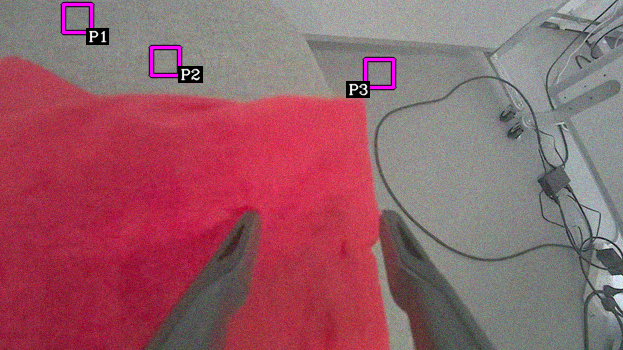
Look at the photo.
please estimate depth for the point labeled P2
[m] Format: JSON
{"value_m": 0.196}

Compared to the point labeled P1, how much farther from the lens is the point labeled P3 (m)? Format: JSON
{"value_m": 0.548}

